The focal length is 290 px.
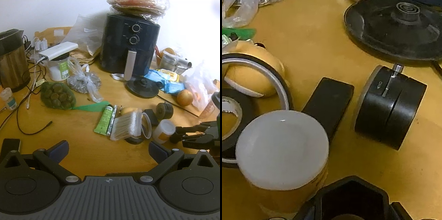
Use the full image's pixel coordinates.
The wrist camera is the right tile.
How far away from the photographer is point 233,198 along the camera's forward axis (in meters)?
0.200

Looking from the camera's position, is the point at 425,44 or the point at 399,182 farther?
the point at 425,44

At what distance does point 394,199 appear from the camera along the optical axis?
0.668 ft

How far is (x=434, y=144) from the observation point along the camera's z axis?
239 millimetres

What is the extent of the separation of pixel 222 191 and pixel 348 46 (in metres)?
0.209

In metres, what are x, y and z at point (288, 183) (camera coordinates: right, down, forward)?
(-0.023, 0.039, 0.148)

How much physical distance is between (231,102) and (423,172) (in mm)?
175

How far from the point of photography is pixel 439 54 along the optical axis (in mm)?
307

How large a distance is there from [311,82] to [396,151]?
0.108 metres

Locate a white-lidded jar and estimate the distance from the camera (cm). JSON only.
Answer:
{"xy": [282, 154], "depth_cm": 15.8}

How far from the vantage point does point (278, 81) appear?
22.9 centimetres

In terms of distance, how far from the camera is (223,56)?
0.674ft

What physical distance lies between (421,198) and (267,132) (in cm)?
12.6

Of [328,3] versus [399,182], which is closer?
[399,182]

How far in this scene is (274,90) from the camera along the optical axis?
0.246 meters

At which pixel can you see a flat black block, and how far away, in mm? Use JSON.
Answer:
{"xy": [330, 104], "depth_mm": 248}

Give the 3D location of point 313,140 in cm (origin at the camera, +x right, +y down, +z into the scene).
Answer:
(-1.1, 1.7, 16.5)

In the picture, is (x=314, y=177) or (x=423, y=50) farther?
(x=423, y=50)

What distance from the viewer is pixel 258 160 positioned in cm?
15.5

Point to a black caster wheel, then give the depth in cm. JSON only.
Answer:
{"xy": [389, 111], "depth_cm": 20.2}
